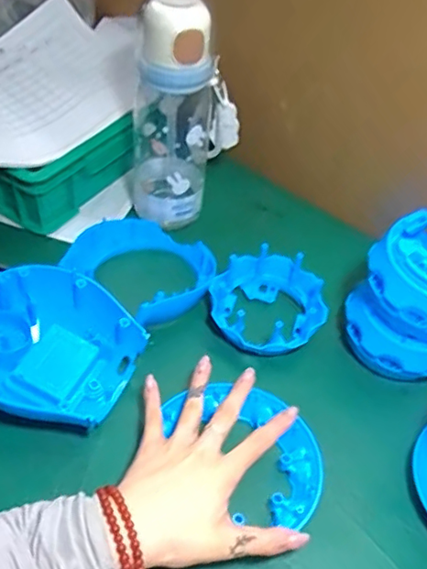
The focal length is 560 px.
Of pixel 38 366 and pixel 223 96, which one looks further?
pixel 223 96

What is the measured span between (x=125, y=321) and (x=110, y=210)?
235mm

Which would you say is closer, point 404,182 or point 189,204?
point 189,204

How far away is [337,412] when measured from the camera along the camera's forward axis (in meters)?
0.512

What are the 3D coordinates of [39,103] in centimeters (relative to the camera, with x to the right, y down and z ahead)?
(-20.0, -20.7, 65.9)

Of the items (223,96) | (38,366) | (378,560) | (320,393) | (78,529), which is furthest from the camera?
(223,96)

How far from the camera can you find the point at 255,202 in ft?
2.250

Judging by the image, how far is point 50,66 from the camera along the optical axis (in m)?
0.699

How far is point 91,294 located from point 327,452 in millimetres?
246

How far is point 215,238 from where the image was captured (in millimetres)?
678

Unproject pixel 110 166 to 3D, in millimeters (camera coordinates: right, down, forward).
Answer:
(-119, -134, 655)

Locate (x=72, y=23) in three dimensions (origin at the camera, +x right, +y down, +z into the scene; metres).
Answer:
(-0.176, -0.324, 0.728)

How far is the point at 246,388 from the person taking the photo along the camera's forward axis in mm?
441

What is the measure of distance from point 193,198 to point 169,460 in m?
0.321

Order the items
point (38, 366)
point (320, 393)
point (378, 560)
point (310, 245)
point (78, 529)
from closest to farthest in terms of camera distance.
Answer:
1. point (78, 529)
2. point (378, 560)
3. point (38, 366)
4. point (320, 393)
5. point (310, 245)

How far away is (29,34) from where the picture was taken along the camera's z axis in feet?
2.344

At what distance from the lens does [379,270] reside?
1.494 feet

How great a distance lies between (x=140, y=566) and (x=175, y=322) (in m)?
0.256

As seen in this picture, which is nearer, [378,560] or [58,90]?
[378,560]

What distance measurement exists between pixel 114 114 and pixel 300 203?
0.236 metres

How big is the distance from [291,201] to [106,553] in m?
0.477

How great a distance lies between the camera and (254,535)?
355 millimetres

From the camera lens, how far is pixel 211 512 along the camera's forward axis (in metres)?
0.355
